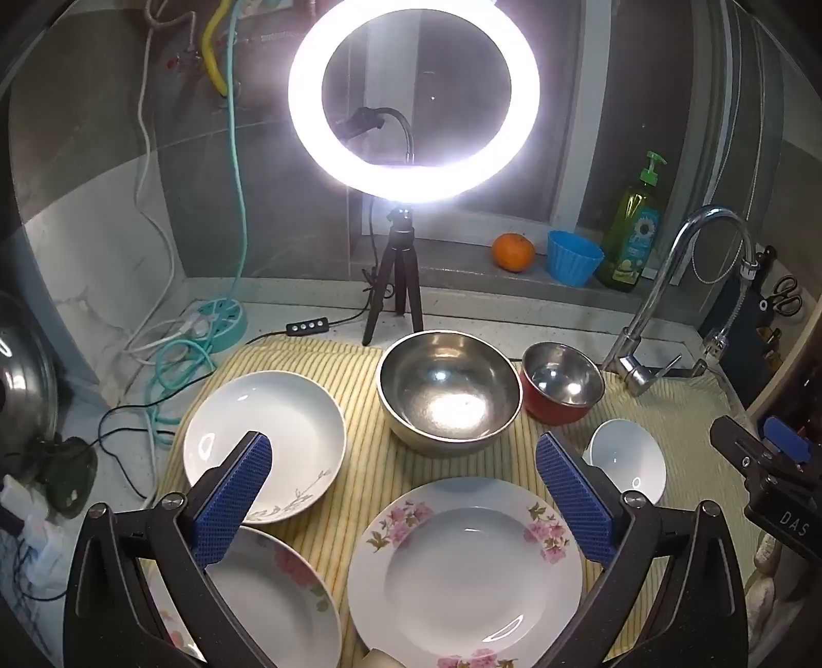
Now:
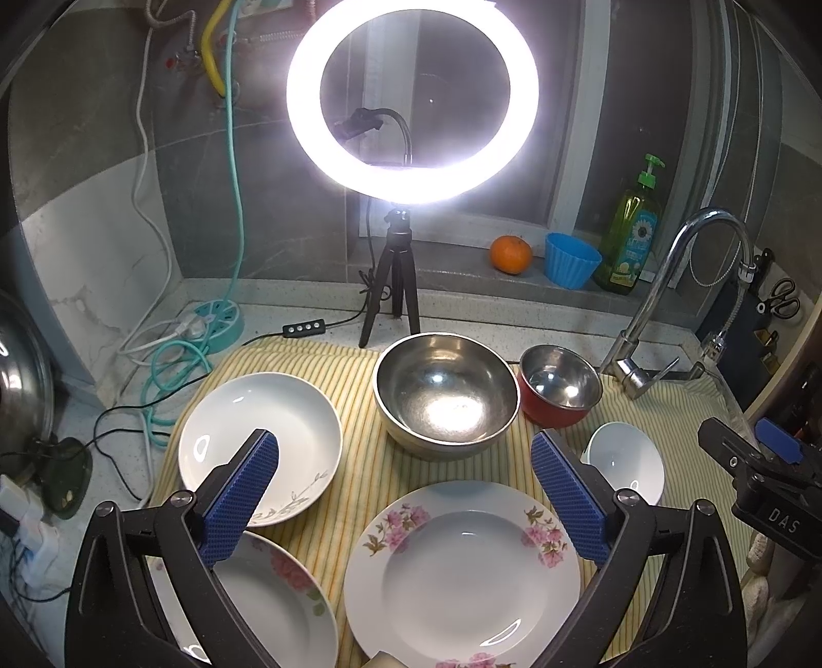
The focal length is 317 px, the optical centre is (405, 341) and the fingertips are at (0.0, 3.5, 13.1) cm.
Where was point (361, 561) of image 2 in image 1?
[364, 557]
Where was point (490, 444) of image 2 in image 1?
[493, 441]
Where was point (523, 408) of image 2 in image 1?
[525, 405]
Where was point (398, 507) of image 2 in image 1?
[401, 504]
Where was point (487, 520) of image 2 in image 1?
[490, 517]
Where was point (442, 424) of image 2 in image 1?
[445, 421]
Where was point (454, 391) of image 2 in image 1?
[458, 388]
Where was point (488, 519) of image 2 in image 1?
[491, 516]
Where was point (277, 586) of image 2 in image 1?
[281, 581]
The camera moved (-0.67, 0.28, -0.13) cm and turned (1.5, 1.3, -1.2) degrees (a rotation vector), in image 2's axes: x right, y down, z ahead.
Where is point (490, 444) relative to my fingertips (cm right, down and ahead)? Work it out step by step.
Match in image 1: (493, 441)
Lens distortion: small
With the camera's turn undone = (493, 441) rotated by (-1.5, -1.3, 1.2) degrees = (484, 451)
Shift in y = 451 - 444 = 7 px, too small to triangulate
Depth by eye: about 26.7 cm
Right of the camera: about 7.6 cm
Down from the camera: about 9.3 cm
From the fingertips = (right, down, depth) - fingertips = (7.6, 9.3, 26.7) - (0.0, 3.5, 13.1) = (7.6, 5.8, 13.6) cm
Is that point where the fingertips would close? no
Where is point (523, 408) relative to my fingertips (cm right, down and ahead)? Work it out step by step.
Match in image 1: (525, 405)
Lens distortion: small
With the camera's turn undone = (525, 405) rotated by (-1.5, -1.3, 1.2) degrees = (516, 416)
Shift in y = 416 - 408 = 8 px, too small to triangulate
Depth by eye: about 34.8 cm
Right of the camera: about 13.8 cm
Down from the camera: about 7.9 cm
From the fingertips = (right, down, depth) - fingertips = (13.8, 7.9, 34.8) - (0.0, 3.5, 13.1) = (13.8, 4.4, 21.7) cm
Is that point where the fingertips would close? no
